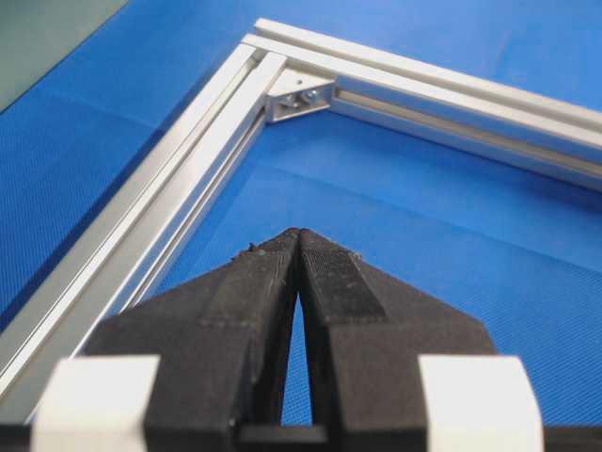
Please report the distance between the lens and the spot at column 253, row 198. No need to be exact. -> about 12 in
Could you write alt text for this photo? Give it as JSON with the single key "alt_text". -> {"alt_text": "Dark gripper fingers pointing toward the corner of a silver metal frame on a blue surface"}
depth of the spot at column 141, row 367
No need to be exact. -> about 3 in
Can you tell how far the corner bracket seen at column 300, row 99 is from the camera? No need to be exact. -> about 13 in
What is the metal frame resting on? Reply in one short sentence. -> The metal frame is resting on a blue textured surface.
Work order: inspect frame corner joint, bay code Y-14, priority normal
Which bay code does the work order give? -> Y-14
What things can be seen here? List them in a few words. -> Gripper fingers, metal rails, corner bracket, bolts, blue surface
